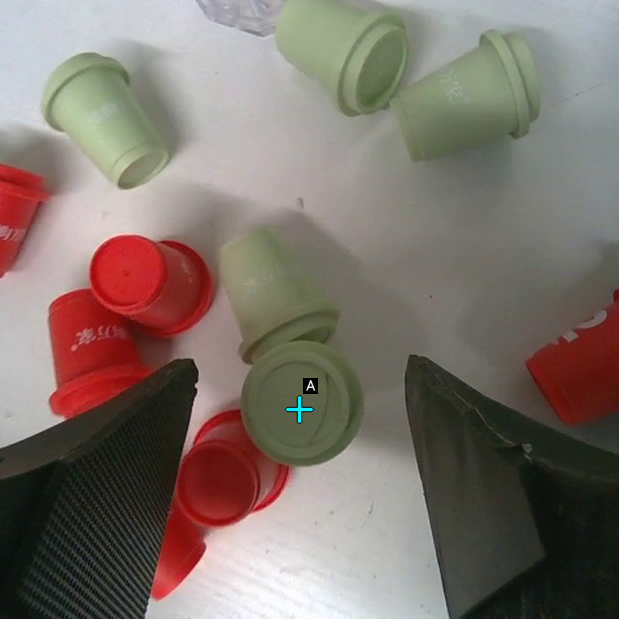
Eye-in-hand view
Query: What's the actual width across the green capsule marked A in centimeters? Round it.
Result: about 4 centimeters
